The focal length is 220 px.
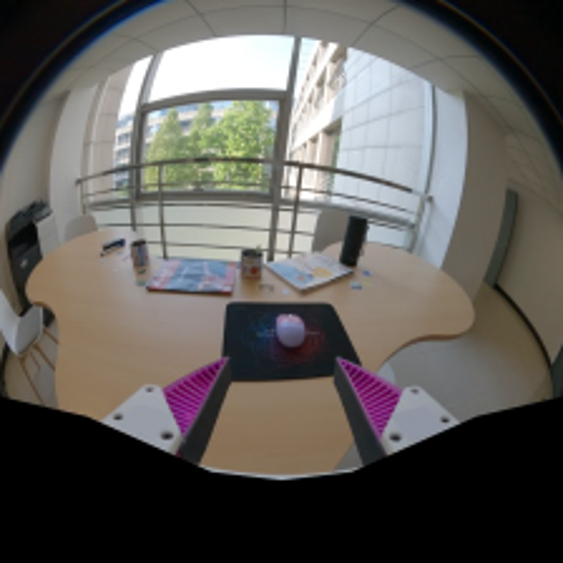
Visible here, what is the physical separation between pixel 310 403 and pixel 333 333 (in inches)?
8.26

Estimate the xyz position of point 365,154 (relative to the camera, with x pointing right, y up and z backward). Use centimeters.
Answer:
(139.0, 209.4, -302.0)

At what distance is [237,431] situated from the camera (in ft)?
0.951

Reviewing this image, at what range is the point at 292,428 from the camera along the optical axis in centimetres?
30.5

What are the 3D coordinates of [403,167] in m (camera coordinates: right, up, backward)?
(1.504, 1.406, -2.143)

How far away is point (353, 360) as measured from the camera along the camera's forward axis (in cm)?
44.9

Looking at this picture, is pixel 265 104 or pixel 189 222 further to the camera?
pixel 189 222

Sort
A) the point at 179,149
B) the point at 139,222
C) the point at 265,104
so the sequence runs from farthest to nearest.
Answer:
1. the point at 139,222
2. the point at 179,149
3. the point at 265,104

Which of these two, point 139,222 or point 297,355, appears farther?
point 139,222

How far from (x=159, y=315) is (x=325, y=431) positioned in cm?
46.8

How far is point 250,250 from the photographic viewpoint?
69.3 centimetres

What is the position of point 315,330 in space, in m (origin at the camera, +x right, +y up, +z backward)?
(0.082, -0.122, -0.527)

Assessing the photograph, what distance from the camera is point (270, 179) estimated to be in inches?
71.93

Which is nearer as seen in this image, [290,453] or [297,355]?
[290,453]

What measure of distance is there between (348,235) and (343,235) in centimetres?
81.8

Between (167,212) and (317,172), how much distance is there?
147.9 cm

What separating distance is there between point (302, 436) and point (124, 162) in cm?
265.3

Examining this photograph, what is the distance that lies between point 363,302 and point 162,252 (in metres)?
2.075

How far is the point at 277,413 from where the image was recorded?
1.083ft

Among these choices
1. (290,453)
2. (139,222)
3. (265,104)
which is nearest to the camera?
(290,453)

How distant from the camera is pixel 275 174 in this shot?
5.864 ft

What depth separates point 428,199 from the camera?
5.779ft

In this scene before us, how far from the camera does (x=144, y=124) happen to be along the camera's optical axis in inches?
56.76
